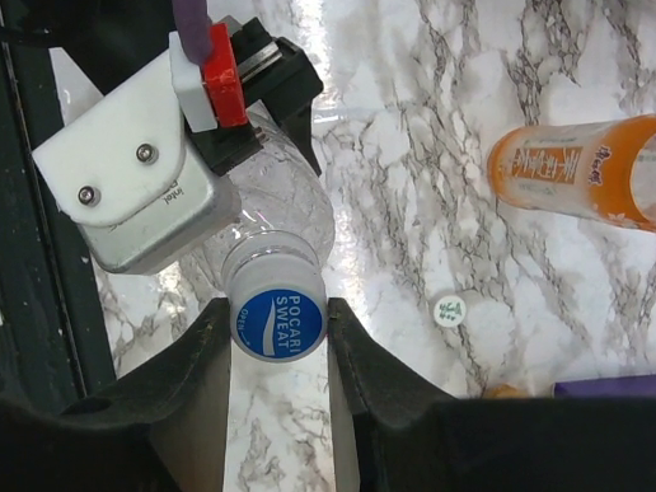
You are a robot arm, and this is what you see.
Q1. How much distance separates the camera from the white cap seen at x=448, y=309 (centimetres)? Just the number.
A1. 43.4

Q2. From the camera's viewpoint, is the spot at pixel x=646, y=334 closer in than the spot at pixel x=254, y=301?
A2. No

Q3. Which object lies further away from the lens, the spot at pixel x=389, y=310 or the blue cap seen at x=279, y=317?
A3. spot at pixel x=389, y=310

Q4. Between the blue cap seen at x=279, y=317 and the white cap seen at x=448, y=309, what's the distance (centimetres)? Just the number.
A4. 31.8

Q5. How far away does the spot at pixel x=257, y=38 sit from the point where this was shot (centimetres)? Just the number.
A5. 17.9

